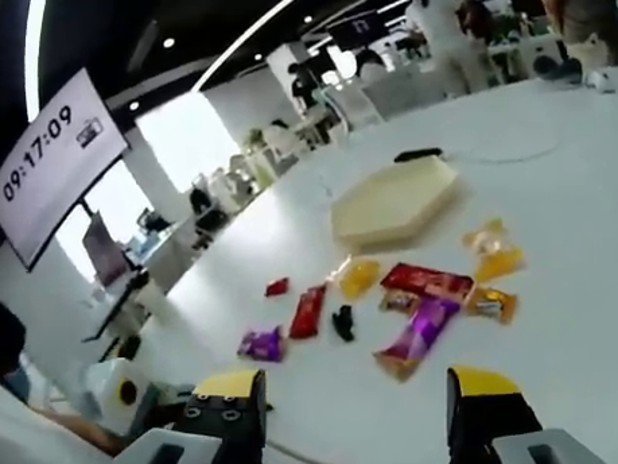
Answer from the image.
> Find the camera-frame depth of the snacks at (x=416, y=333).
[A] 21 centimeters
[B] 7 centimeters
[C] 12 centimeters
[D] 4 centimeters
[A]
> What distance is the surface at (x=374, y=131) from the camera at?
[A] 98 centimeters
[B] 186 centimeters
[A]
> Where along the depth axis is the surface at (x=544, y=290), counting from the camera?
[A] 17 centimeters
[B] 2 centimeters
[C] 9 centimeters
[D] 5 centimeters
[A]
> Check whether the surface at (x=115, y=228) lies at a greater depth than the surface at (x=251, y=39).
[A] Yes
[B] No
[B]
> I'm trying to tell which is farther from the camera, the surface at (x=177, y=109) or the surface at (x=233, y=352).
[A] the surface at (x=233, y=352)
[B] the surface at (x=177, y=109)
[B]
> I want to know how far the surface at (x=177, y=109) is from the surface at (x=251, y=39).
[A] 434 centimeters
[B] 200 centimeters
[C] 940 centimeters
[B]
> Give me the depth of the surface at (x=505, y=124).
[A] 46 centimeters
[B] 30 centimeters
[A]
